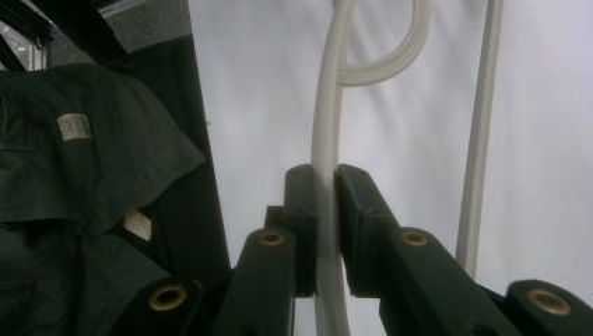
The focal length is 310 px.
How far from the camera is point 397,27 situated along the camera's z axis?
0.241m

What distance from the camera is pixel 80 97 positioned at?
349mm

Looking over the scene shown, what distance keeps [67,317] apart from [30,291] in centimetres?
3.8

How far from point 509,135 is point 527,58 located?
0.203ft

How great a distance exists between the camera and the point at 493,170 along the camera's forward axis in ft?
0.648

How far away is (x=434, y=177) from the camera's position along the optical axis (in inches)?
7.99

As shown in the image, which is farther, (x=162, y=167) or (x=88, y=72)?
(x=88, y=72)

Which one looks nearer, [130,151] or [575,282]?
[575,282]

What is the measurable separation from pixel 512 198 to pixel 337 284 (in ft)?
0.538

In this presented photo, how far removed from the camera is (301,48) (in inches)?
9.93

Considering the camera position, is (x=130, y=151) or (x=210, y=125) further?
(x=130, y=151)

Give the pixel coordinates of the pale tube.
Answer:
[325,105]

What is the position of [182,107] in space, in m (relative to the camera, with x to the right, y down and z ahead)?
(-0.131, -0.070, 0.351)

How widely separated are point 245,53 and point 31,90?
25.8 centimetres

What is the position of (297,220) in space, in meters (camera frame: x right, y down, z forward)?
(0.000, 0.012, 0.071)

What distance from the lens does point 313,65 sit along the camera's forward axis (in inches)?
9.65

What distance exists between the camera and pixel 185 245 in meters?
0.298

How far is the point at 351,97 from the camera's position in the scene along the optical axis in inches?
9.08
